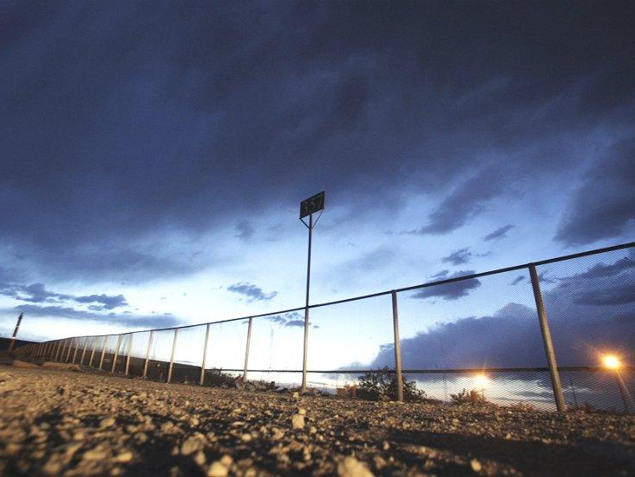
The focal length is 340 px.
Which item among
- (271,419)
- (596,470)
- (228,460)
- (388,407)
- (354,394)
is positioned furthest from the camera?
(354,394)

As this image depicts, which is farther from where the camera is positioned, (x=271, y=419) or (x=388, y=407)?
(x=388, y=407)

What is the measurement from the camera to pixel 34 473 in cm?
150

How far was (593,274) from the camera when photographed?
487cm

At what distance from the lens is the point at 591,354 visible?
182 inches

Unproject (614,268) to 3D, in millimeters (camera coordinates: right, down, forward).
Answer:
(3675, 377, 4713)

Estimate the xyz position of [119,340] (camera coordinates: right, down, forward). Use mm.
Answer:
(-10667, 5439, 17096)

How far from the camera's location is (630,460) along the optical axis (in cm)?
242

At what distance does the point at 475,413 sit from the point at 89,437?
14.5 ft

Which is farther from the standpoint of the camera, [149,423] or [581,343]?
[581,343]

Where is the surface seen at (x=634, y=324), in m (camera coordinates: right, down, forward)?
(3.65, 1.01, 4.41)

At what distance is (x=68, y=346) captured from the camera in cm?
2556

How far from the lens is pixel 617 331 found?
177 inches

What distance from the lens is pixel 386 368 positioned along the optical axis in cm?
653

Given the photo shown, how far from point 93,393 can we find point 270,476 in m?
3.45

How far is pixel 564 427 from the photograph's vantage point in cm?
357

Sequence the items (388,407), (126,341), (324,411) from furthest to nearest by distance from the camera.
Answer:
(126,341) > (388,407) > (324,411)

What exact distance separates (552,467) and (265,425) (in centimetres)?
211

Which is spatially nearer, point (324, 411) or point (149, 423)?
point (149, 423)

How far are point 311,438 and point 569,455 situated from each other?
1.86 meters

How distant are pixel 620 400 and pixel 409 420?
246 centimetres

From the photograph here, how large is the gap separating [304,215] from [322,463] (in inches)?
450

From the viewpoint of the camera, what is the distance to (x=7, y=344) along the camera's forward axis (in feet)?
153
